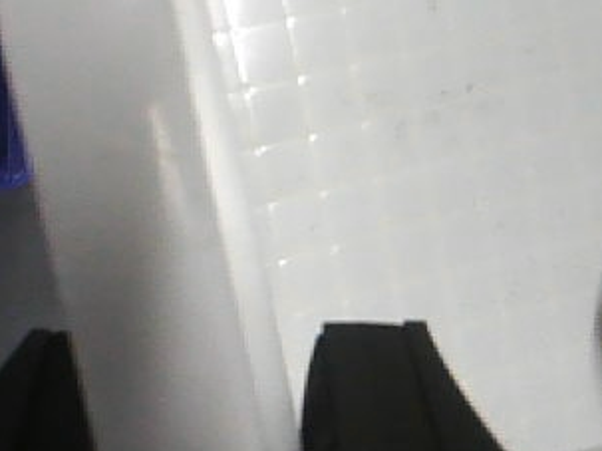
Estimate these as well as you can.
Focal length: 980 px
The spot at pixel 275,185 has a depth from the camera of 29 cm.
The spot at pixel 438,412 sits 9 cm from the camera.
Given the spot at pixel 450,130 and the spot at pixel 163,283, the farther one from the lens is the spot at pixel 450,130.
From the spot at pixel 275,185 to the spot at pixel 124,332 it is 22 cm.
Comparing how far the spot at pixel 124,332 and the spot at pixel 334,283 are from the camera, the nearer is the spot at pixel 124,332.
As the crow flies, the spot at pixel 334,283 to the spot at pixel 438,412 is 21 cm.
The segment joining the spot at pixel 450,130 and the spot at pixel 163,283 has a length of 24 cm.
